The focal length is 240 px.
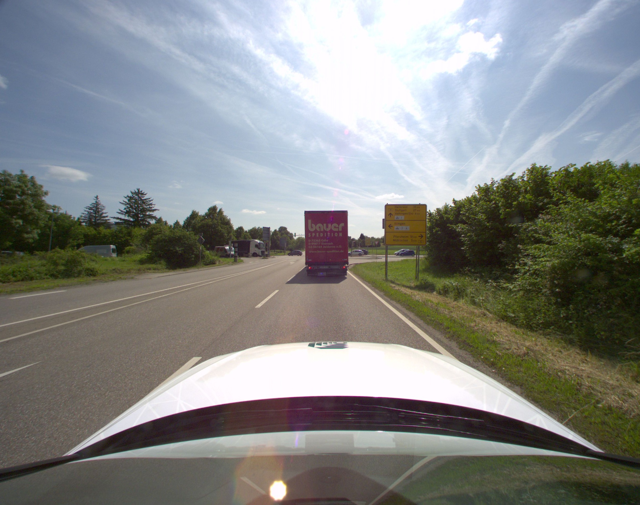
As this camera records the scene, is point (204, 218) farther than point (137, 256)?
Yes

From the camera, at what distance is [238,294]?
8672mm

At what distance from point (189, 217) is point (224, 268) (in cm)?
3100

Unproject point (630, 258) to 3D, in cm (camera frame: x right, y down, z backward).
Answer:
(569, 13, -445)

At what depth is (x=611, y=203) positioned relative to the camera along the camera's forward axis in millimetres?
5443

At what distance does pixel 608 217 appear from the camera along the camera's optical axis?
571 cm

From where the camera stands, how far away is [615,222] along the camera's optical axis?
17.9ft

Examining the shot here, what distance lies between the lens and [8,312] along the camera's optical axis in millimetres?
6214

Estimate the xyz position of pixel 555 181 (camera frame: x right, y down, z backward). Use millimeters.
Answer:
(8930, -2663, -9248)

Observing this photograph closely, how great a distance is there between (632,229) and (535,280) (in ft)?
7.83

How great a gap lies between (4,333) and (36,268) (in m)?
13.6

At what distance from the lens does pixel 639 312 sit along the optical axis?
4.22m

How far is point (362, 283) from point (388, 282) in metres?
1.18

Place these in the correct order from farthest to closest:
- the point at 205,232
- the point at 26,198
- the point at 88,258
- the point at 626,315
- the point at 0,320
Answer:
the point at 205,232 > the point at 26,198 > the point at 88,258 > the point at 0,320 > the point at 626,315

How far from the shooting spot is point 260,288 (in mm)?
9918

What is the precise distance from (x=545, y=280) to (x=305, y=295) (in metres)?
6.71

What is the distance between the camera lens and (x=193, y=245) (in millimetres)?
27829

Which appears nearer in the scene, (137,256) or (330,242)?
(330,242)

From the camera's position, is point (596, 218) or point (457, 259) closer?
point (596, 218)

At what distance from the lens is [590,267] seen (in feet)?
17.8

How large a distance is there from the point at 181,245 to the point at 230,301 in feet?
79.3

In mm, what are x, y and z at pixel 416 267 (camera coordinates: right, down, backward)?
(8110, 1454, -21035)

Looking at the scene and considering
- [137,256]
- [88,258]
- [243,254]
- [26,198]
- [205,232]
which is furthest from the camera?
[243,254]
